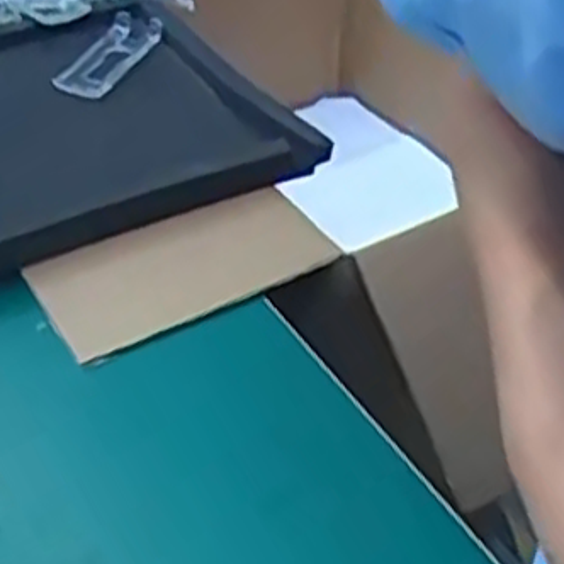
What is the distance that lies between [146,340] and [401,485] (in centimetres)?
18.3

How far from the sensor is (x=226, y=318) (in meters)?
0.631

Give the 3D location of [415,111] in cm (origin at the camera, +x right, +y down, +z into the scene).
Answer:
(15.4, -19.8, 119.4)

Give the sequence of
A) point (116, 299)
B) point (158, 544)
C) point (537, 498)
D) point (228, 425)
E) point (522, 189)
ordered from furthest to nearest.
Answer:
point (116, 299), point (228, 425), point (158, 544), point (522, 189), point (537, 498)

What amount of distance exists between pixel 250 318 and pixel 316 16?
0.673m

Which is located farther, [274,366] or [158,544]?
[274,366]

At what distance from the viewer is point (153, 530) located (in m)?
0.521

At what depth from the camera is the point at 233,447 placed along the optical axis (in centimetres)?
56.2

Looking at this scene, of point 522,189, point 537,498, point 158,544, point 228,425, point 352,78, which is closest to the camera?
point 537,498

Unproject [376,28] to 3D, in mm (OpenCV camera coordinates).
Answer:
(108, -293, 1186)

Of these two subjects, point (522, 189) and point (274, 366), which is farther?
point (274, 366)

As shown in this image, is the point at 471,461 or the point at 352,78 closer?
the point at 471,461

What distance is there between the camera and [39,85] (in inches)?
31.10

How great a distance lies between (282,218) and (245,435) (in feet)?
0.571

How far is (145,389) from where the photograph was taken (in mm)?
592

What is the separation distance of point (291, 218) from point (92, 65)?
0.807 feet

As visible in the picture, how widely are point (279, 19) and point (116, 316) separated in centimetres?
63.3

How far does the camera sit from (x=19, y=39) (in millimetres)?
836

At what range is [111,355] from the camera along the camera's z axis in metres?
0.603

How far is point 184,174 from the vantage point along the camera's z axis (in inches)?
26.93

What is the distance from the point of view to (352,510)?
518 mm

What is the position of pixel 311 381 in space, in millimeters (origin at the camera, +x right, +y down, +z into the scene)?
(17, 59, 595)

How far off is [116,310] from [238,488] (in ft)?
0.502
